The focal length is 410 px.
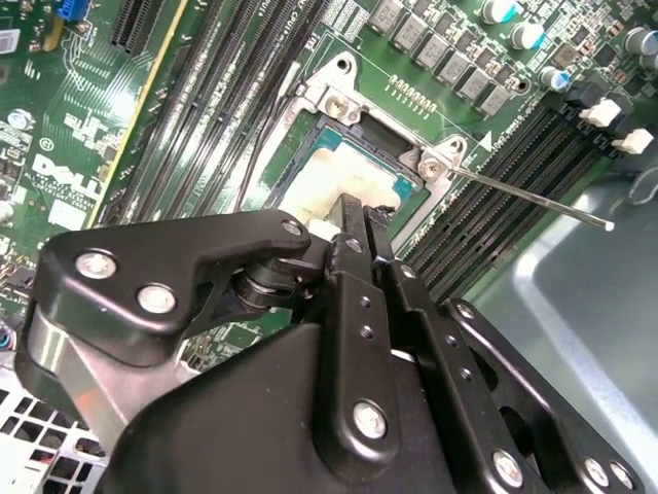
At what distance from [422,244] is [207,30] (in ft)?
0.403

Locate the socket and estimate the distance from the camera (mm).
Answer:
[331,102], 150 mm

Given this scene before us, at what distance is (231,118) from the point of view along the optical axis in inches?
6.11

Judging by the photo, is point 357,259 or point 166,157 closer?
point 357,259

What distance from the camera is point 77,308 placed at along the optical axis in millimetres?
61

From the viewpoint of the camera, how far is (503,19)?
0.136 metres

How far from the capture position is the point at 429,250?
0.189 meters

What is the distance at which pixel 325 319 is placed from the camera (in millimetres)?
86

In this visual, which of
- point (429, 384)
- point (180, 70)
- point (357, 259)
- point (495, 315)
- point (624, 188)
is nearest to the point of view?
point (429, 384)

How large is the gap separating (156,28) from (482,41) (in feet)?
0.379

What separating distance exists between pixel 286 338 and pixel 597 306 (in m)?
0.137

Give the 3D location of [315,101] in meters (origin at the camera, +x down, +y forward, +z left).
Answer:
(-0.054, 0.153, 0.005)

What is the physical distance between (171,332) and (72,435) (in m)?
0.237

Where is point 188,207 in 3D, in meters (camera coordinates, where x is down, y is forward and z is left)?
(-0.016, 0.172, 0.059)

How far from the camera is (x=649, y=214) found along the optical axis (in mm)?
155

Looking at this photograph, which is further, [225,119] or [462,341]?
[225,119]

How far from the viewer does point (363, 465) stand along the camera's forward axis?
56mm

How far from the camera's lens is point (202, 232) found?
0.292ft
